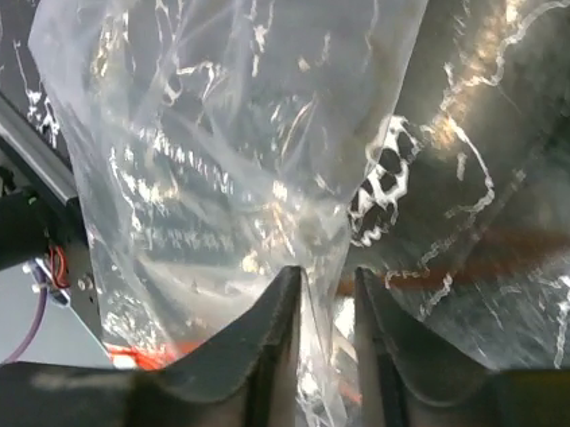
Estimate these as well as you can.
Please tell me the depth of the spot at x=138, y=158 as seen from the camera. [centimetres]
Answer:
The depth is 36.0 centimetres.
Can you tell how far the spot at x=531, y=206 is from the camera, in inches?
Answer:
The spot at x=531, y=206 sits about 7.7 inches away.
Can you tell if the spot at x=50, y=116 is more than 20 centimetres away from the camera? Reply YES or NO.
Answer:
YES
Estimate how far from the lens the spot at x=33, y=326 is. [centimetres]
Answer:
It's roughly 56.8 centimetres from the lens.
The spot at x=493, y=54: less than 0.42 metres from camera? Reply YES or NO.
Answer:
YES
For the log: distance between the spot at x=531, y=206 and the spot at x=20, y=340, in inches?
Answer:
27.0 inches
